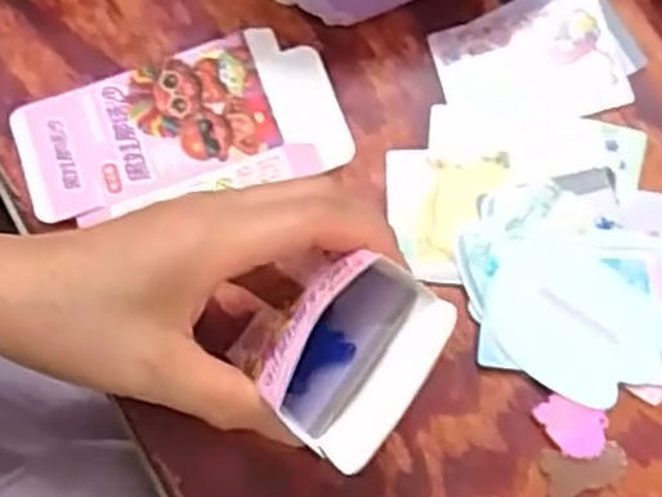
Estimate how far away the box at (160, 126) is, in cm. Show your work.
Edge pixels: (24, 175), (334, 88)
Actual span ≈ 15.5 cm
Span in pixels = √((334 − 24)² + (175 − 88)²) = 322 px
Focal length ≈ 880 px
Depth = focal length × actual span ÷ span in pixels = 880 × 15.5 ÷ 322 = 42.4 cm
